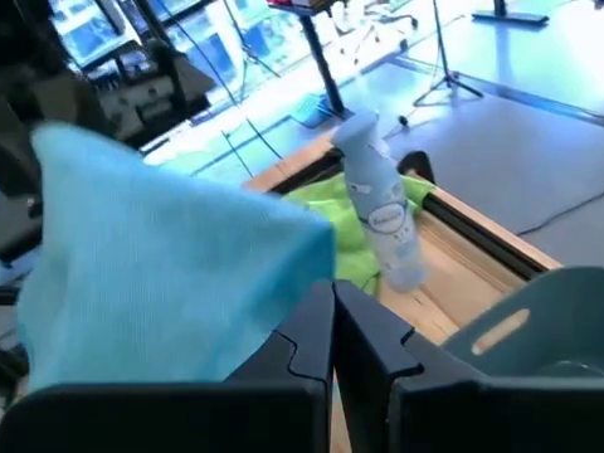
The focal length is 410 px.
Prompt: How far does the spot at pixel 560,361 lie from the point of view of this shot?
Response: 0.39m.

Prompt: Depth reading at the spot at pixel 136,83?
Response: 0.27m.

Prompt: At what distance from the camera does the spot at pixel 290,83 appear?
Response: 3.56m.

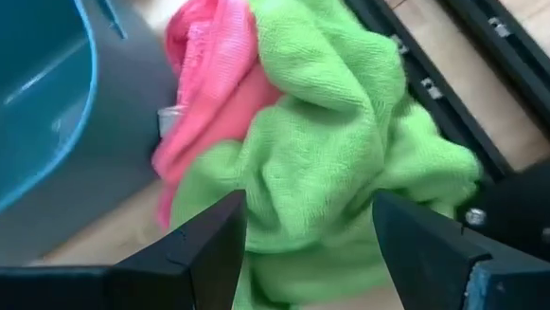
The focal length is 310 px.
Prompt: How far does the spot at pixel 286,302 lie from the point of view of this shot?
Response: 0.20m.

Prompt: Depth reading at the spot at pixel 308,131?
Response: 0.18m.

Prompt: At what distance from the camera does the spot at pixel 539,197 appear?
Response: 0.17m.

